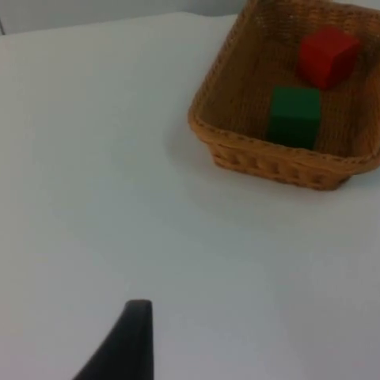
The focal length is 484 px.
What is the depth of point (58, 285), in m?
0.45
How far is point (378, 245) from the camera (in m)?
0.47
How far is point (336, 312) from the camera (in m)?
0.42
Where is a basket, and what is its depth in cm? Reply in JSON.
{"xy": [281, 162], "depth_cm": 47.0}
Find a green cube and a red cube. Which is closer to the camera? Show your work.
Green cube: at (295, 116), depth ~ 48.9 cm
Red cube: at (328, 55), depth ~ 56.0 cm
Compare the depths: 48.9 < 56.0
Closer: green cube
